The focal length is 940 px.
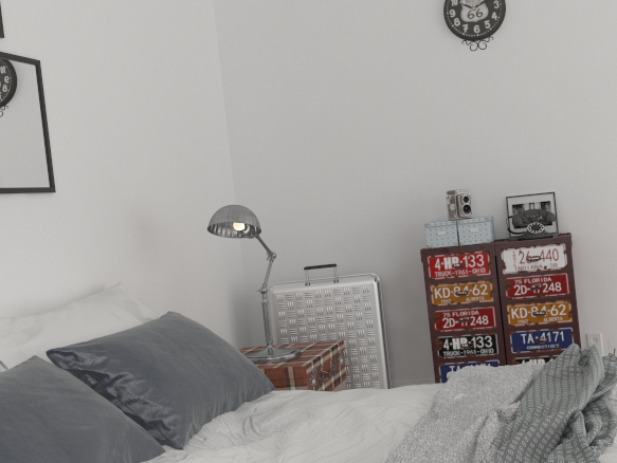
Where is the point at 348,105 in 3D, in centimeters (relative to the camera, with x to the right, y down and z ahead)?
(22, -69, 512)

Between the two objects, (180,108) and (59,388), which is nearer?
(59,388)

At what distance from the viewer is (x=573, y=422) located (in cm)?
234

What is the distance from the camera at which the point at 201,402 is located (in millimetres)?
2904

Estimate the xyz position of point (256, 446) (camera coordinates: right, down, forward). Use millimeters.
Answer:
(-148, 621, 2721)

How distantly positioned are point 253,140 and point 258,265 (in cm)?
71

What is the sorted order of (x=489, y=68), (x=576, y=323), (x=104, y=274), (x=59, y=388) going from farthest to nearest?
(x=489, y=68), (x=576, y=323), (x=104, y=274), (x=59, y=388)

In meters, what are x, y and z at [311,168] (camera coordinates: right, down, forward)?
(0.02, -0.35, 5.20)

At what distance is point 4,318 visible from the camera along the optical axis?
117 inches

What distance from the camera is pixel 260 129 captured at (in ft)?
17.3

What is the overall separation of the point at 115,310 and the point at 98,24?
4.42ft

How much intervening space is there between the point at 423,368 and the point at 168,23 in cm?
224

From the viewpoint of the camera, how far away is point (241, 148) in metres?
5.30

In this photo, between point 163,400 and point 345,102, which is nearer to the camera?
point 163,400

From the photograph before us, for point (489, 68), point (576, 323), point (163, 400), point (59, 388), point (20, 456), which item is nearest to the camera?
point (20, 456)

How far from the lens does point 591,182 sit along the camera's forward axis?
478 cm

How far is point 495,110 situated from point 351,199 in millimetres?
914

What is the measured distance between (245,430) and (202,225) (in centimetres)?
205

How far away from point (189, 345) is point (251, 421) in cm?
35

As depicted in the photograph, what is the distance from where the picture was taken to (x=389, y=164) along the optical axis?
16.6 feet

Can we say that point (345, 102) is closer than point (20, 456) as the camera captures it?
No

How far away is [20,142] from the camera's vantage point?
3.36 metres

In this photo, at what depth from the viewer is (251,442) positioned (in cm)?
276
